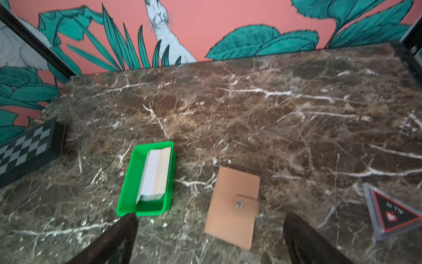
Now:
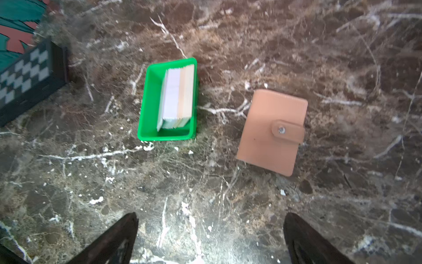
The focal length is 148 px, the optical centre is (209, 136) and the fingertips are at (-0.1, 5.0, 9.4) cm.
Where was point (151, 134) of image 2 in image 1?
[129, 208]
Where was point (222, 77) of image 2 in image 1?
[195, 153]
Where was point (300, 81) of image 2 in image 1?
[255, 159]
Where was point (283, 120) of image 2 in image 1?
[241, 195]
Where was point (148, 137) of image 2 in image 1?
[125, 212]
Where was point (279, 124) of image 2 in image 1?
[237, 199]
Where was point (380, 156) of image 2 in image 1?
[321, 225]
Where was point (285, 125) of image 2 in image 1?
[242, 199]
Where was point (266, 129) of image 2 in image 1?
[227, 203]
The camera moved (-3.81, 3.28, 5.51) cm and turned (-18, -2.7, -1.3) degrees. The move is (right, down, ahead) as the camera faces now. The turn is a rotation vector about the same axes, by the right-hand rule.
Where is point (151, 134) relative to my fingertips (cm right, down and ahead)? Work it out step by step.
Match in image 1: (129, 208)
Lens distortion: small, but non-square pixels can throw off triangulation
Depth ≈ 25.6 cm
Right of the camera = (x - centre x) * depth / focal length = (151 - 209) * 25.6 / 148 = -10.0 cm
Down from the camera = (y - centre y) * depth / focal length = (134 - 136) * 25.6 / 148 = -0.3 cm
From the fingertips = (right, down, depth) - fingertips = (-10.0, -0.3, 25.6) - (-0.1, 5.0, 9.4) = (-9.9, -5.3, 16.2) cm
Between the fingers? no
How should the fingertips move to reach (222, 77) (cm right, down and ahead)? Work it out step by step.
Match in image 1: (195, 153)
Lens distortion: small, but non-square pixels can throw off triangulation
Depth ≈ 27.0 cm
Right of the camera ≈ 2.3 cm
Down from the camera ≈ -10.2 cm
From the fingertips = (right, down, depth) - fingertips = (2.3, -10.2, 27.0) - (-0.1, 5.0, 9.4) = (2.4, -15.2, 17.6) cm
Between the fingers? no
